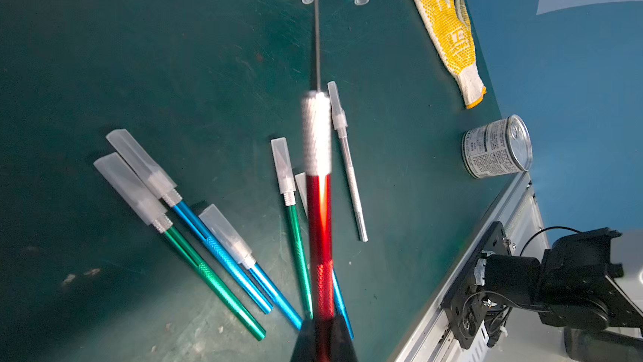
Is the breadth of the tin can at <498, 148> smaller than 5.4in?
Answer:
Yes.
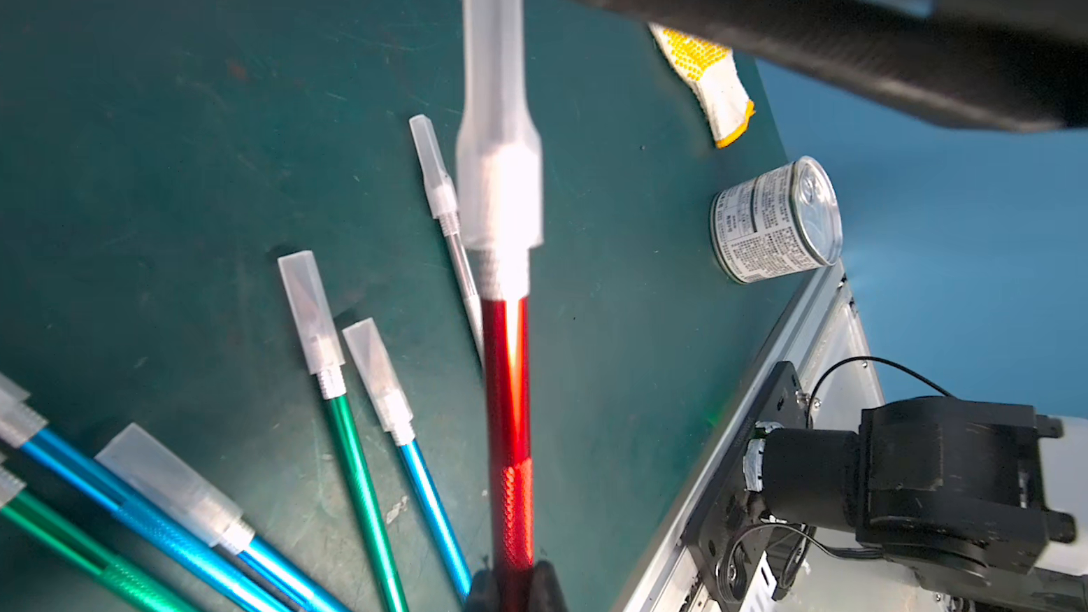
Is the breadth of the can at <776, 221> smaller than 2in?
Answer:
No.
